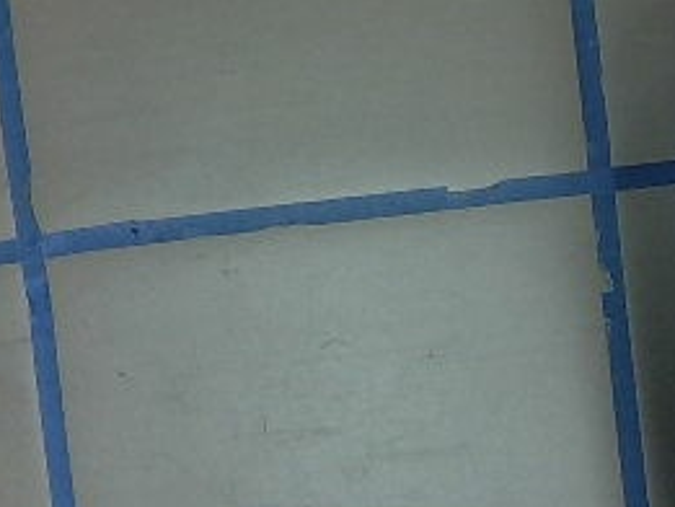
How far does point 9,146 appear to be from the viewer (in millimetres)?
532

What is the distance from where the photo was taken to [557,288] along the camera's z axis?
498 millimetres

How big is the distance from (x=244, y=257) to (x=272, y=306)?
24 mm

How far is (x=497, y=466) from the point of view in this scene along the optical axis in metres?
0.513

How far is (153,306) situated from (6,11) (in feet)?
0.453

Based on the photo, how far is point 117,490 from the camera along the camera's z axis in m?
0.543

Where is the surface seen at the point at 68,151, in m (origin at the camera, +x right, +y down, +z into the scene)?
(-0.111, -0.044, 0.527)

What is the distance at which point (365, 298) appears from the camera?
0.513m

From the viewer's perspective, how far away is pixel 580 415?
504mm

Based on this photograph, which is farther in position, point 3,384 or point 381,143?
point 3,384

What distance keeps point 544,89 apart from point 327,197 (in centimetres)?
10.2

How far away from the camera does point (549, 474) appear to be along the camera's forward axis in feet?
1.671

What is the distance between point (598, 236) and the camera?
492 millimetres

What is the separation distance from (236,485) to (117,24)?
200mm

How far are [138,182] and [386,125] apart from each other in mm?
107

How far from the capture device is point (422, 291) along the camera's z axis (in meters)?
0.508

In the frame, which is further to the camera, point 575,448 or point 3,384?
point 3,384

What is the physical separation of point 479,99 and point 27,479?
0.251 meters

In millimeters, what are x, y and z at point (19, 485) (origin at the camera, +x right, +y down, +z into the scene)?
(-132, 96, 550)

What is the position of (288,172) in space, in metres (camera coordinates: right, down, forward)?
(-0.020, -0.034, 0.512)
